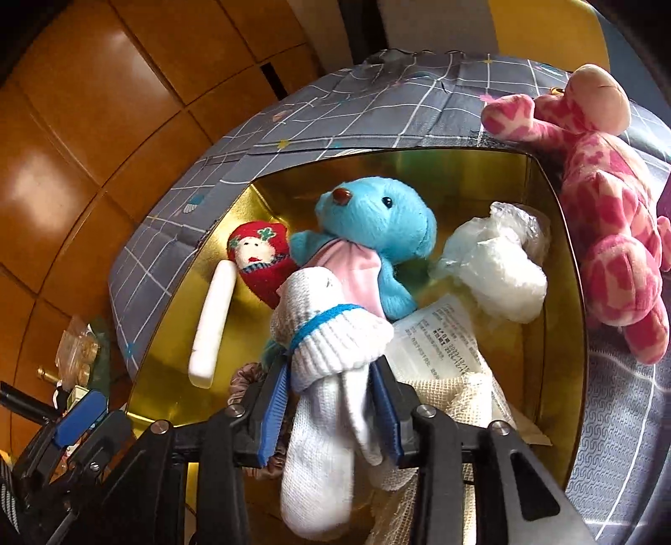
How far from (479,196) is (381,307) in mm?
132

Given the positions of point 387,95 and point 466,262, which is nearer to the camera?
point 466,262

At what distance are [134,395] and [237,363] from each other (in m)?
0.099

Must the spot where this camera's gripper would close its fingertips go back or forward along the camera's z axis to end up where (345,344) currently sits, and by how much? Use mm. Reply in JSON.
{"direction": "back", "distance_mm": 32}

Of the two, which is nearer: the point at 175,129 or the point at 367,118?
the point at 367,118

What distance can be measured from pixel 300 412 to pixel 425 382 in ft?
0.184

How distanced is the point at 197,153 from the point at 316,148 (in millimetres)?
629

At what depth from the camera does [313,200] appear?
10.08 inches

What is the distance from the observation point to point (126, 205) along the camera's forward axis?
57.1 cm

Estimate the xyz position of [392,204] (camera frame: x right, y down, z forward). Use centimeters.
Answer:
(3.5, -5.0, 13.6)

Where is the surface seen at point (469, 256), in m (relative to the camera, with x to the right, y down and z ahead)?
(0.071, -0.019, 0.117)

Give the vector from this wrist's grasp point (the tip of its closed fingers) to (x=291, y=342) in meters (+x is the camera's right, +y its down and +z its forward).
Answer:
(-0.018, -0.015, -0.021)

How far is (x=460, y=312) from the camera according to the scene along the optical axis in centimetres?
12.0

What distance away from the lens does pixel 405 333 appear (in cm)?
12.8

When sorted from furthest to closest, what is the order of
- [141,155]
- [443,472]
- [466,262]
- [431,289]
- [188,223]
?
[141,155]
[188,223]
[431,289]
[466,262]
[443,472]

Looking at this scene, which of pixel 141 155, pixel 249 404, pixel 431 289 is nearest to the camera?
pixel 249 404

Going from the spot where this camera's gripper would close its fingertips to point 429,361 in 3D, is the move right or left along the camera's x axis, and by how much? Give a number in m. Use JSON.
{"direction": "right", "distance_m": 0.046}

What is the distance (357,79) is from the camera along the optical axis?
1.689 feet

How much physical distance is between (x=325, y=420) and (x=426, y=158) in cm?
19.1

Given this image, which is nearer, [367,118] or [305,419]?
[305,419]

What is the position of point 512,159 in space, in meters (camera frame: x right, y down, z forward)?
(0.132, -0.097, 0.132)

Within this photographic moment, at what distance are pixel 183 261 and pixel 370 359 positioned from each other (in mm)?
319

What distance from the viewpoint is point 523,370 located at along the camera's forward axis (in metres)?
0.108

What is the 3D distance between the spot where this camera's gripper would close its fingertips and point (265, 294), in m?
0.082

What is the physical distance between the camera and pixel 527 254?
107 mm

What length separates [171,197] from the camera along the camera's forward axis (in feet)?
1.741

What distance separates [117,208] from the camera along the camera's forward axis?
54.7cm
